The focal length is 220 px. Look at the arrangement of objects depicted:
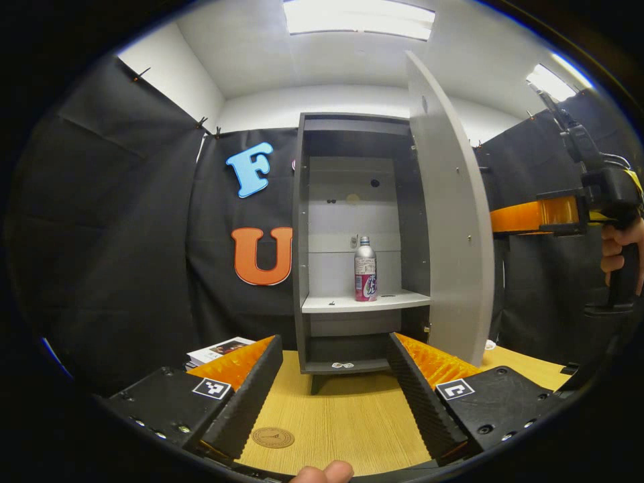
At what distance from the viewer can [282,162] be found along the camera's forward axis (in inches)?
43.26

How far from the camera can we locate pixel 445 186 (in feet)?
1.267

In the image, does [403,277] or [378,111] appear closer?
[403,277]

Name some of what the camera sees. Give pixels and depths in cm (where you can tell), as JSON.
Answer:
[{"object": "pink label", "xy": [364, 270], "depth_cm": 53.8}, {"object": "round brown coaster", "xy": [273, 438]}, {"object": "grey cabinet", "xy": [300, 221], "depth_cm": 52.7}]

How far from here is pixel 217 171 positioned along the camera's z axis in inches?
41.26

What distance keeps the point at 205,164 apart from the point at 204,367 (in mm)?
1277

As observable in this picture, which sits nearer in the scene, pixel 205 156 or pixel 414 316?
pixel 414 316

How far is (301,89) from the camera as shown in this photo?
59.44 inches

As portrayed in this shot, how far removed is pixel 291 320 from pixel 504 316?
46.96 inches

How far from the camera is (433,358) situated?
9.8 centimetres

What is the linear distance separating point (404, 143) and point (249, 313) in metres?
0.981

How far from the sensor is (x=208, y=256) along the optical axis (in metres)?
0.919

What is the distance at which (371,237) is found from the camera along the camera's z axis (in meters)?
0.763

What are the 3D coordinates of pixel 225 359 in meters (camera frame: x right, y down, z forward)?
(-0.060, 0.080, 0.101)

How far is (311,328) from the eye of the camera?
2.299 feet

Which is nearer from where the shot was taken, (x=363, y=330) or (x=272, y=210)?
(x=363, y=330)

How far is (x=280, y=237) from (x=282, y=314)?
1.254 ft

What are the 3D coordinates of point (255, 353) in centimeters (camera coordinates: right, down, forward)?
(-4.5, 8.2, 11.8)
